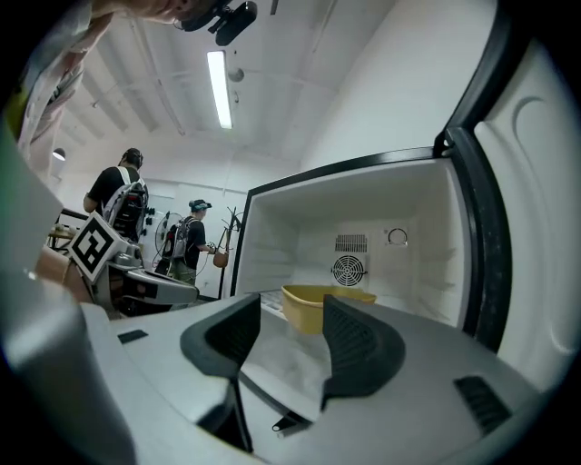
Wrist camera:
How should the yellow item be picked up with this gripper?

Pinch its rim gently and keep it level

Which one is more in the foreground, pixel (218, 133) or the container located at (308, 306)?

the container located at (308, 306)

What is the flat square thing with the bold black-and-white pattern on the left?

A fiducial marker tag

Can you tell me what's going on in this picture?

A gripper with two dark fingers reaches toward a yellow container in an open white compartment with a black rim, while people wearing backpacks stand in the room behind.

